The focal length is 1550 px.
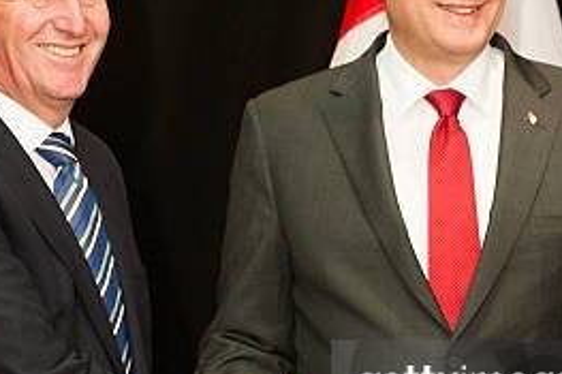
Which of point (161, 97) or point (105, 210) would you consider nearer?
point (105, 210)

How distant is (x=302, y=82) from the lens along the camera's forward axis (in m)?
2.45

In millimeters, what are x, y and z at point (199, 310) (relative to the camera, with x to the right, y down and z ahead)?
(-182, 278, 3473)

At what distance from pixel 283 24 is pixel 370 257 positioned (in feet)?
4.21

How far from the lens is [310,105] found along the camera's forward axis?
7.84ft

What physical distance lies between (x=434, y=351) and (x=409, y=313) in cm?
7

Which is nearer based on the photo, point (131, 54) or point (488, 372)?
point (488, 372)

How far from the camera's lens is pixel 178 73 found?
3.42m

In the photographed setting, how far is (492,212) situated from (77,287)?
1.96 ft

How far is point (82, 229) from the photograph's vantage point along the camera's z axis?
7.40ft

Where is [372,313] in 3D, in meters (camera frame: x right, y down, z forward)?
(0.13, 0.18, 2.23)

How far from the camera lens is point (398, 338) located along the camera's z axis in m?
2.22

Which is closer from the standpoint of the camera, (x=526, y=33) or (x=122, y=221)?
(x=122, y=221)

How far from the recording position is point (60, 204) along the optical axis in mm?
2247

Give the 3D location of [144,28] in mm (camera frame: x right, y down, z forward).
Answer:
(-299, -345, 3403)

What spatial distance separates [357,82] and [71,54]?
0.44 m

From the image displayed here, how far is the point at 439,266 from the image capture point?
224 cm

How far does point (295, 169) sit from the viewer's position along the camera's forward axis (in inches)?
92.2

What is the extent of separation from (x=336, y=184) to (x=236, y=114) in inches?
45.7

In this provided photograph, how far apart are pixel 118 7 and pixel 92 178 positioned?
1.06m

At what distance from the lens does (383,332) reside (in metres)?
2.23
